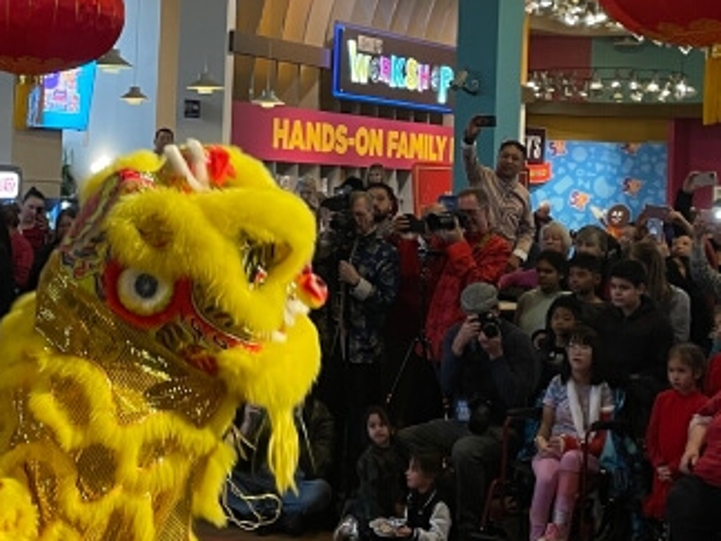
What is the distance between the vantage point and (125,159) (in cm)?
284

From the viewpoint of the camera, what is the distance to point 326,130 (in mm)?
19097

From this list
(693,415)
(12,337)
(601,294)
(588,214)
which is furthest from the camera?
(588,214)

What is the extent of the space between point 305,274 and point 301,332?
0.11 meters

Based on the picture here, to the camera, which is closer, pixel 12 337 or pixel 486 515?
pixel 12 337

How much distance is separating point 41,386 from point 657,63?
23078 mm

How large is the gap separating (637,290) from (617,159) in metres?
19.6

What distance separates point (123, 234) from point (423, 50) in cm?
1916

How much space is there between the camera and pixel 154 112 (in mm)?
18482

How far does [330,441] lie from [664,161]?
1891cm

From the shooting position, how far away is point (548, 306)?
6634 mm

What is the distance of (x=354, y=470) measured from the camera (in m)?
7.07

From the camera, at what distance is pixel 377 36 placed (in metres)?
20.2

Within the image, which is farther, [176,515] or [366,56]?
[366,56]

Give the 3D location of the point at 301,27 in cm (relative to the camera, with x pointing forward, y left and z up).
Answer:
(1897, 75, 307)

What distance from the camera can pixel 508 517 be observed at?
6.32m

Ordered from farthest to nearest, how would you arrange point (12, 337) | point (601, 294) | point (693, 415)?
point (601, 294) > point (693, 415) > point (12, 337)

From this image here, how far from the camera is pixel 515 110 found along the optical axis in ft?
43.2

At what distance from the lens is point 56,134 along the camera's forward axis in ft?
38.3

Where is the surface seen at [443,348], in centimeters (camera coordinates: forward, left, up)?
(656, -35, -33)

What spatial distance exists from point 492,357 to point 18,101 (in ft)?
15.3

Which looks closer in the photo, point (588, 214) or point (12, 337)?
point (12, 337)

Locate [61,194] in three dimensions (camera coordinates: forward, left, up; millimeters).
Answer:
(11830, 2368, 595)
